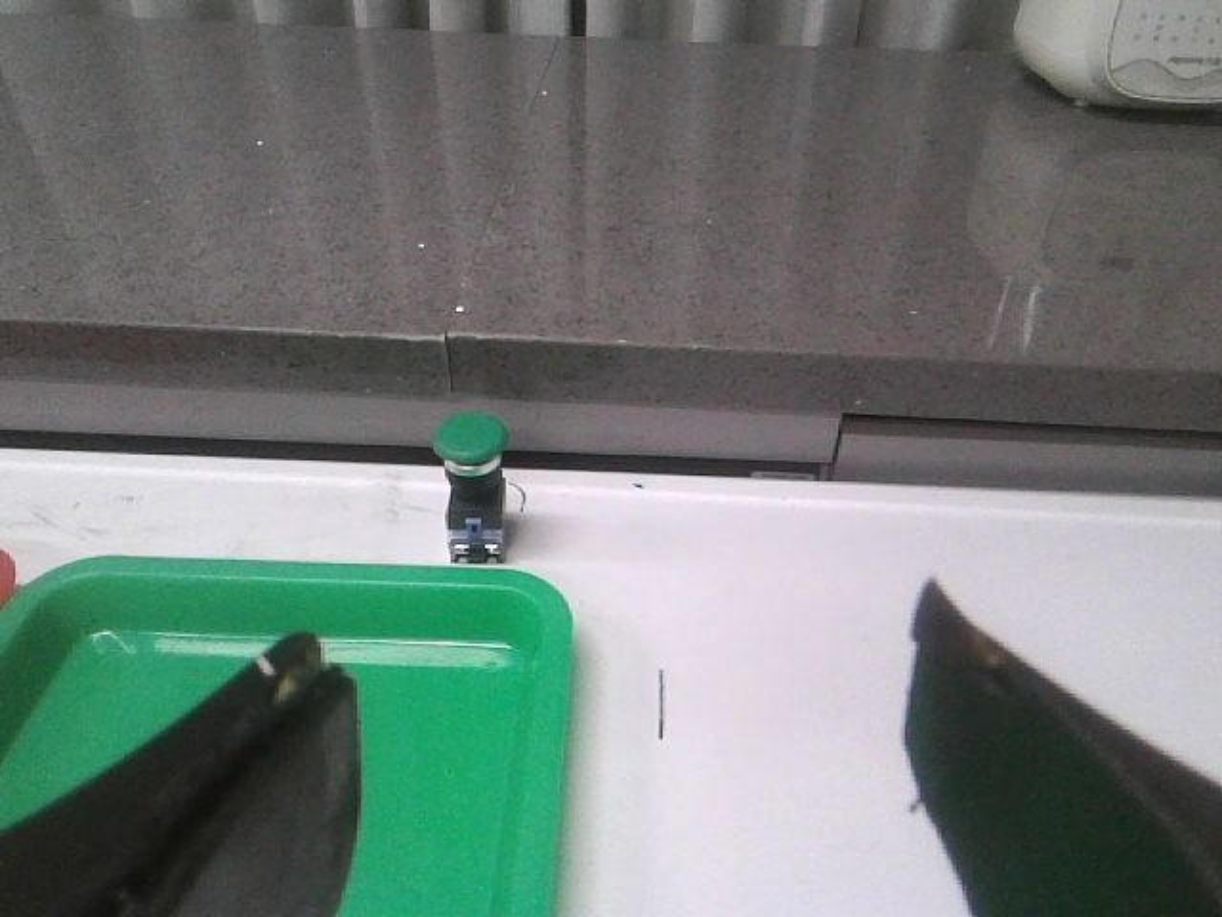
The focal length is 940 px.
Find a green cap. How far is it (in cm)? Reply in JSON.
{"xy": [472, 438], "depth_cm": 47.8}
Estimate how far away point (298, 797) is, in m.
0.10
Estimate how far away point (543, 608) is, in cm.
44.4
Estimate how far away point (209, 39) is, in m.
0.98
